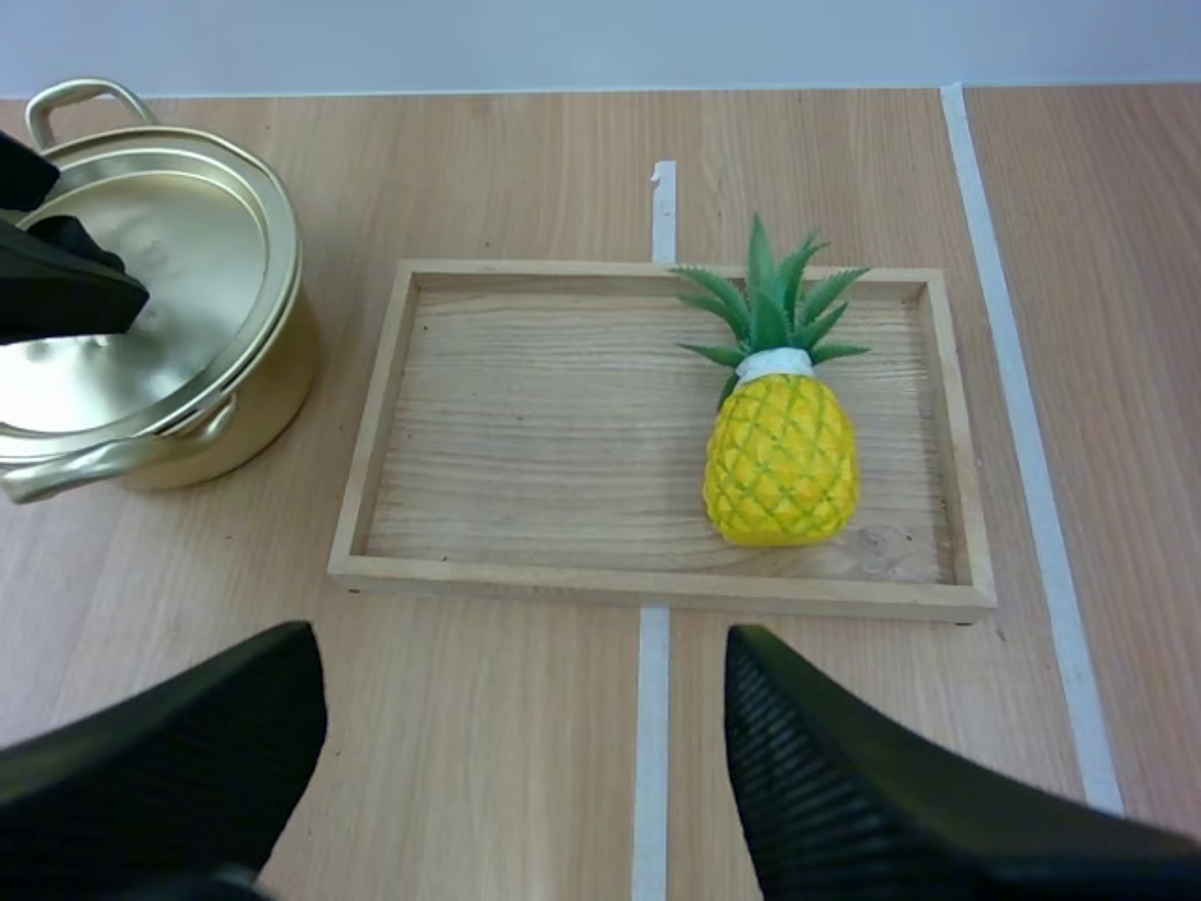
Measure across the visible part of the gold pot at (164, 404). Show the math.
Real size ≈ 16.7 cm
Opposite edges: (158, 124), (158, 487)
Size in the image = 487 - 124 = 363 px
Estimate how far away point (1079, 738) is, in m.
0.27
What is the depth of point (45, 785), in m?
0.06
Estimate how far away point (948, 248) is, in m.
0.37
